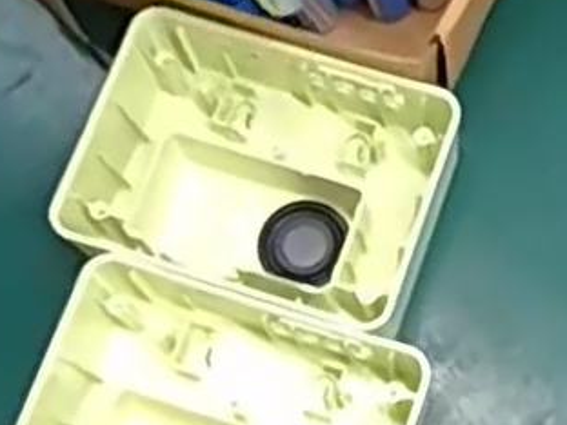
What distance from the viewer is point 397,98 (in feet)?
1.643

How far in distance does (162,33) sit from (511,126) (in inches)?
6.05

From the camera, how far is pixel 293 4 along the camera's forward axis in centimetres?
44.8

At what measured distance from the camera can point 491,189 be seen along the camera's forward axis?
0.516 meters

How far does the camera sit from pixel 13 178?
572 mm

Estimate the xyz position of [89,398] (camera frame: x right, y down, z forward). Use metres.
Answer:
(-0.078, 0.077, 0.511)

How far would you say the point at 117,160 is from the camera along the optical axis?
21.25 inches

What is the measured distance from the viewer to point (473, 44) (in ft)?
1.739

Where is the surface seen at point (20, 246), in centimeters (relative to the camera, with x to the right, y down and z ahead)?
(-11.8, 1.6, 57.4)

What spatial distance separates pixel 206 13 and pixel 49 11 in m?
0.115

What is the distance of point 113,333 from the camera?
1.692 ft

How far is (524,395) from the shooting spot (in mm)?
489

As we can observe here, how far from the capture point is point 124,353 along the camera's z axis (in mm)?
515

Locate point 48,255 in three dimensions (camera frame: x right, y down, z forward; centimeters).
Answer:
(-10.6, 2.0, 57.6)

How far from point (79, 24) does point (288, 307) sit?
186 millimetres
